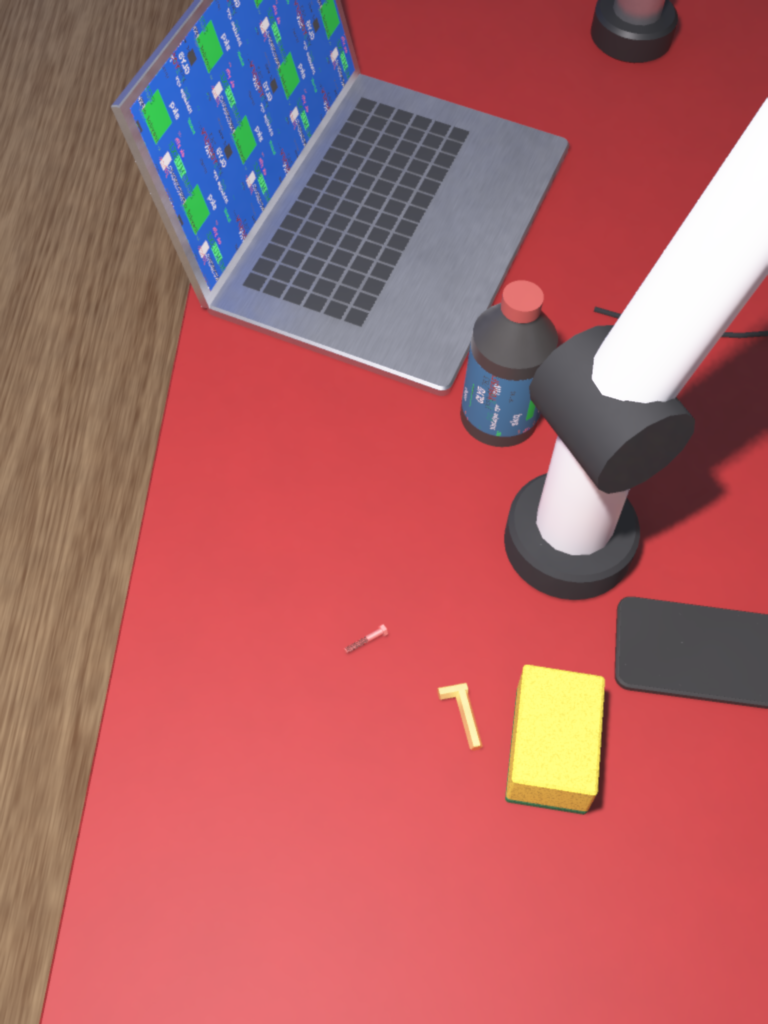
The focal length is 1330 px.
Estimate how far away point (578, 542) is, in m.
0.972
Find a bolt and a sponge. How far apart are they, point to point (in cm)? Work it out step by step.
Bolt: pixel (366, 639), depth ≈ 97.4 cm
Sponge: pixel (555, 740), depth ≈ 90.0 cm
Difference in the image plane ≈ 14.3 cm
Depth difference = 97.4 - 90.0 = 7.4 cm
Straight-line distance = sqrt(difference in the image plane^2 + depth difference^2) = sqrt(14.3^2 + 7.4^2) = 16.1 cm
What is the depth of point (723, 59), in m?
1.351
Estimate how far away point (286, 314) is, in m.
1.128
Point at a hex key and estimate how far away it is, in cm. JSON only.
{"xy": [464, 712], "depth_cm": 94.4}
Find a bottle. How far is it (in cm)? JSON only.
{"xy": [506, 367], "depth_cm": 99.4}
